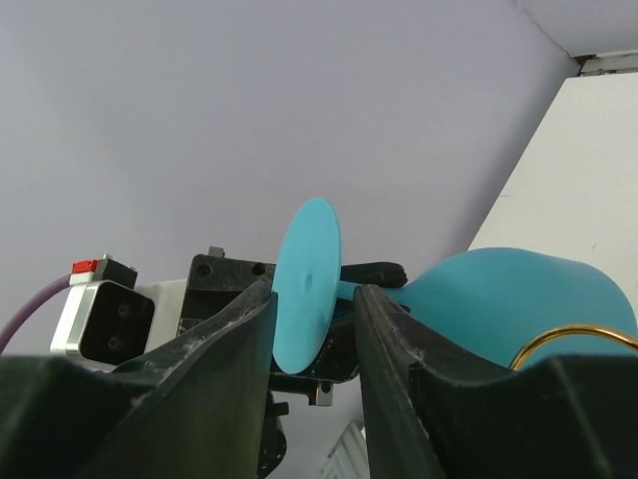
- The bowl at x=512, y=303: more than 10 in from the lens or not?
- no
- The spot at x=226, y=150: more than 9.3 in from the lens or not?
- yes
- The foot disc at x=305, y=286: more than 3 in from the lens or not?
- yes
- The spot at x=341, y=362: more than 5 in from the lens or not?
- yes
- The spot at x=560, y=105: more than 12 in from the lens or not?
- yes
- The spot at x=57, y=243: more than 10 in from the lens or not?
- yes
